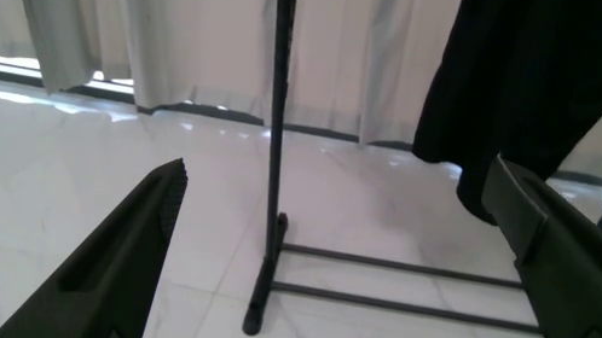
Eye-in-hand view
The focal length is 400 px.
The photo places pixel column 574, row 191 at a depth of 1.53 m.
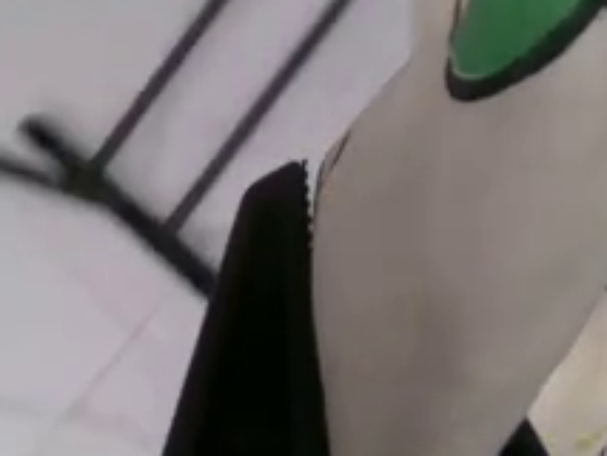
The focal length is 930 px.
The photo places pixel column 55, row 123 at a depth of 1.25 m.
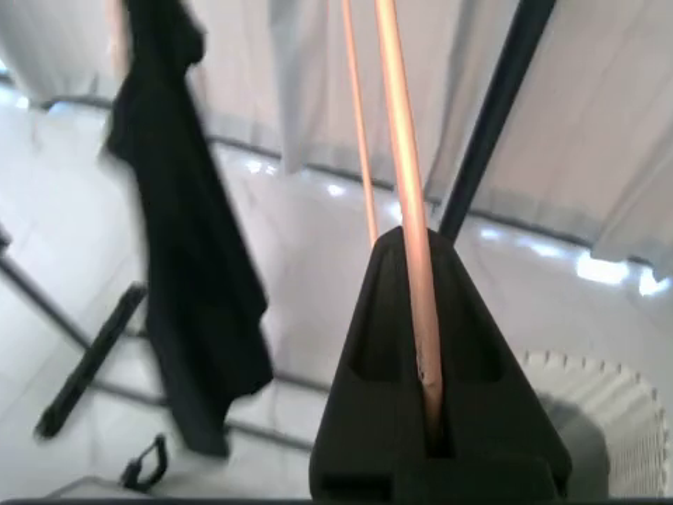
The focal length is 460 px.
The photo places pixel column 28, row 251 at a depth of 1.33 m.
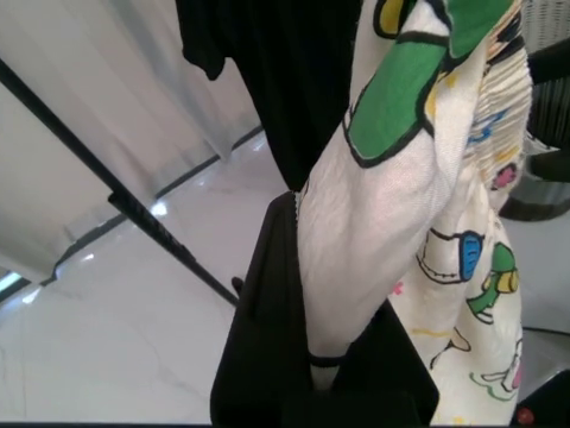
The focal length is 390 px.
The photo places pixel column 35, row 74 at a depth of 1.18 m.
